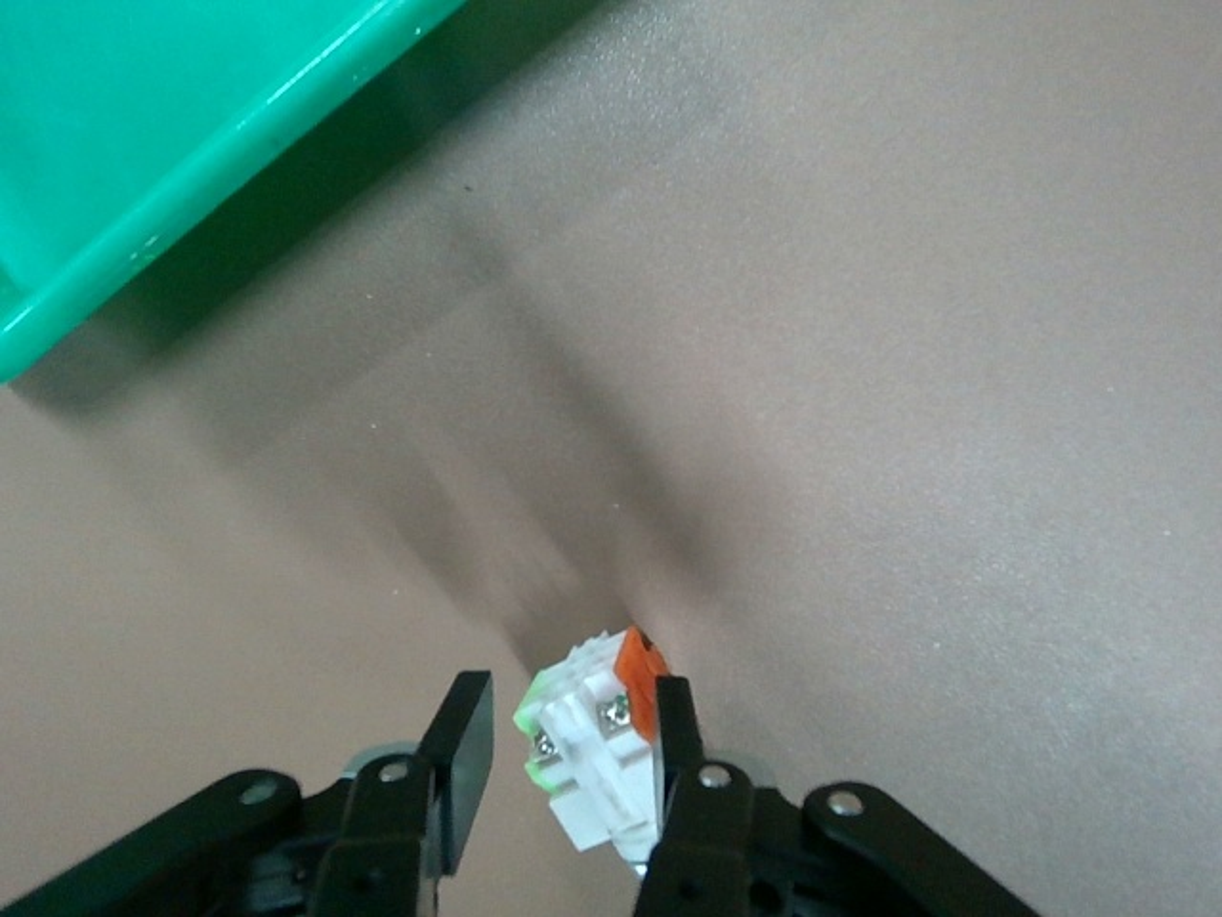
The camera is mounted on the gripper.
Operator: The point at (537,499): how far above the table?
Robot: Its height is 0 millimeters.
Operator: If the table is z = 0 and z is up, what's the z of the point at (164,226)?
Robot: Its height is 28 millimeters.
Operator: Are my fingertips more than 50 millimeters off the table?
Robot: no
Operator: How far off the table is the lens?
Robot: It's 180 millimeters up.
